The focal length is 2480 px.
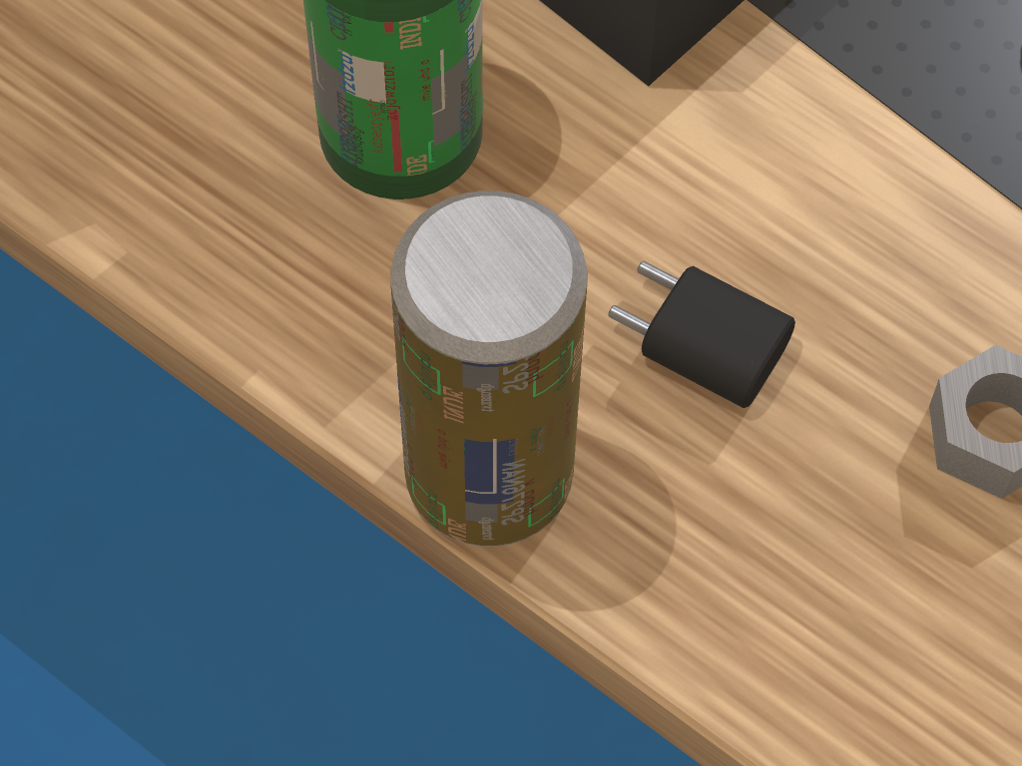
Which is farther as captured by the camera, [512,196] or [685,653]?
[685,653]

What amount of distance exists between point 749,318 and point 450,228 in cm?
15.1

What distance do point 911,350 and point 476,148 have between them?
0.524 ft

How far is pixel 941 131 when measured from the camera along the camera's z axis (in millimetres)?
843

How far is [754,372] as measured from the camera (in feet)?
2.562

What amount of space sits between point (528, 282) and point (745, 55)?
225mm

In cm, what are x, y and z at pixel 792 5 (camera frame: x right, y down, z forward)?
(9.8, -13.2, 86.6)

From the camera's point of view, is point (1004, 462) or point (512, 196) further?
point (1004, 462)

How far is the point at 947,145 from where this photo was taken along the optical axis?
0.841 metres

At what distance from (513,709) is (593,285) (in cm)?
69.6

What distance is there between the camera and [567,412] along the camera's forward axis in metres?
0.714

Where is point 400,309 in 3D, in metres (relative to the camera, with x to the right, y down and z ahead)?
(-0.029, -0.020, 0.664)

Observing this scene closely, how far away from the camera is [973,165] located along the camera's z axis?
0.838 metres

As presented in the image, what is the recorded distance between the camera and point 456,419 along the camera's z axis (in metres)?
0.692

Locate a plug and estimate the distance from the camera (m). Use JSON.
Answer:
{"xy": [712, 333], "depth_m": 0.786}

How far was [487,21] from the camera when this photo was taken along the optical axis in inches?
33.98

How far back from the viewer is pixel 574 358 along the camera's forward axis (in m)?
0.688

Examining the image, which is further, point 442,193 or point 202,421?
point 202,421
